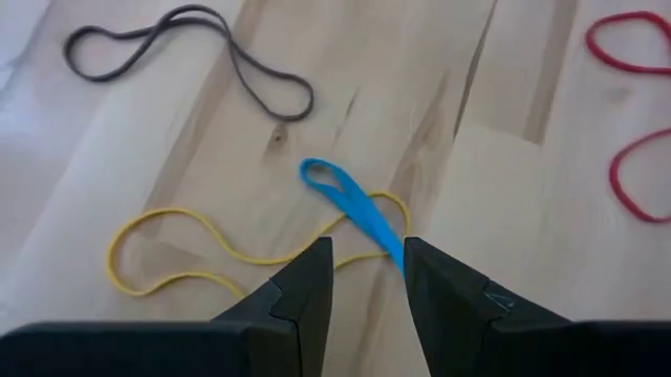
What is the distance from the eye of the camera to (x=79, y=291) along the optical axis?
15.4 cm

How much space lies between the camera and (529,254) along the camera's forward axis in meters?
0.162

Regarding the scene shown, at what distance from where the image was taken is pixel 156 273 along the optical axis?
156 millimetres

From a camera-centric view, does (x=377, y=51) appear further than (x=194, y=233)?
Yes

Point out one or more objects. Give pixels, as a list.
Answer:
- yellow band [211,251]
- blue rubber band [351,204]

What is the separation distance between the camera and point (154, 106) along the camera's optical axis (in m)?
0.172

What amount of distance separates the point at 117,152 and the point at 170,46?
6.2 cm

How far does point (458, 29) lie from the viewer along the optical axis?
7.30 inches

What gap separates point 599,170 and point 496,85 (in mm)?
67

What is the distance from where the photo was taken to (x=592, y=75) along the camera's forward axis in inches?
7.17

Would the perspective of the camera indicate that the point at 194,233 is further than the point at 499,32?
No

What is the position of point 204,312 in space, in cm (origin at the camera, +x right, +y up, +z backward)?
(-6.1, -5.5, -15.3)

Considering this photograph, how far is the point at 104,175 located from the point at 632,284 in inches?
10.25

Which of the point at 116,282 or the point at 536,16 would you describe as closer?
the point at 116,282

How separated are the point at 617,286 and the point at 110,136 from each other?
25.8cm

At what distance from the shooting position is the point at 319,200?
0.165 metres

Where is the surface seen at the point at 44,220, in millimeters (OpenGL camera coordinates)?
(-140, -14, -160)

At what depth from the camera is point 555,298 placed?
0.519 feet
